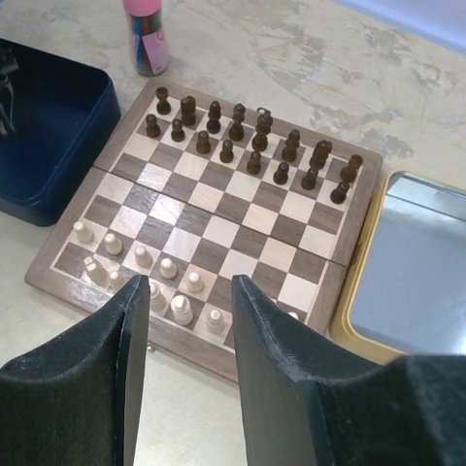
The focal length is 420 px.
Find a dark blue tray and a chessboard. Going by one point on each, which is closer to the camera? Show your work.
Dark blue tray: pixel (36, 165), depth: about 49.5 cm
Chessboard: pixel (184, 206), depth: about 44.3 cm
Depths: 44.3 < 49.5
Answer: chessboard
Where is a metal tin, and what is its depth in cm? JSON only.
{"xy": [459, 285], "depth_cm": 42.9}
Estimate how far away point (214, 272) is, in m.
0.415
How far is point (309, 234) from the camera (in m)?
0.428
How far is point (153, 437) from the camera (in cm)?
38.2
